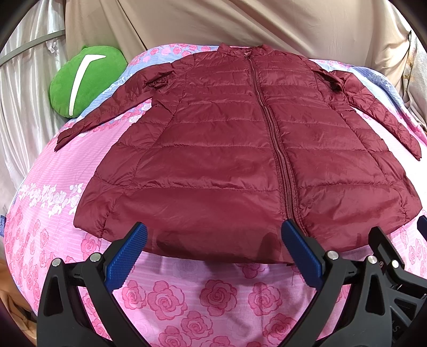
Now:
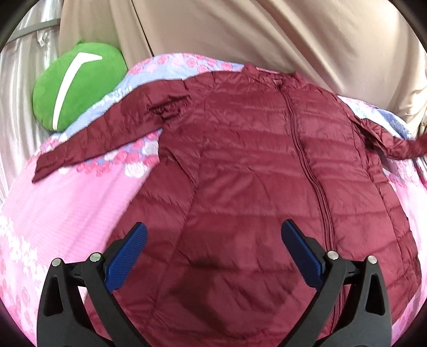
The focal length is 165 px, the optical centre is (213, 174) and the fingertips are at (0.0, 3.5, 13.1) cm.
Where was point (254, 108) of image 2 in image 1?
[223, 71]
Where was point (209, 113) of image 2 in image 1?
[189, 80]
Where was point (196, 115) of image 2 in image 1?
[179, 82]
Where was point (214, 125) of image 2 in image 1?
[192, 86]
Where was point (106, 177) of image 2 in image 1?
[115, 127]
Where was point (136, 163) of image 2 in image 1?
[137, 115]
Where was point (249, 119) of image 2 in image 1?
[219, 79]
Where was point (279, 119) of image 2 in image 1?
[243, 76]
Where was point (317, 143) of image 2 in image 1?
[276, 87]
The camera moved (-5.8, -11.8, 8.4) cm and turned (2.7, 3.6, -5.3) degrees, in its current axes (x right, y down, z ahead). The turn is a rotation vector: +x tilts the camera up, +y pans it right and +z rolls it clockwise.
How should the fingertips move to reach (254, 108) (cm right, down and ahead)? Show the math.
Match in image 1: (223, 71)
Lens distortion: large, but it mostly cancels out here
With the camera's turn undone = (223, 71) rotated by (-2.7, -3.6, 5.3) degrees = (221, 83)
Parallax in x = 221 − 254 = -33 px
Pixels from centre = 221 − 213 = 8 px
Depth = (focal length × move right − pixels from centre × move ahead) / parallax = (165 × (-5.8) − 8 × 8.4) / (-33) = (-957 − 67.2) / (-33) = -1024.2 / (-33) = 31.0 cm
Right of the camera ≈ 8.5 cm
Down from the camera ≈ -13.5 cm
Offset = (right, down, depth) − fingertips = (8.5, -13.5, 31.0) − (0.0, 3.5, 13.1) = (8.5, -17.0, 17.9) cm
Would the fingertips close on that exact spot? no
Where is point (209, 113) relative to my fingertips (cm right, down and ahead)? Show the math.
Match in image 1: (189, 80)
Lens distortion: too large to triangulate
Estimated depth ≈ 30.8 cm
Right of the camera ≈ -0.7 cm
Down from the camera ≈ -12.0 cm
Offset = (right, down, depth) − fingertips = (-0.7, -12.0, 30.8) − (0.0, 3.5, 13.1) = (-0.7, -15.5, 17.7) cm
Would the fingertips close on that exact spot? no
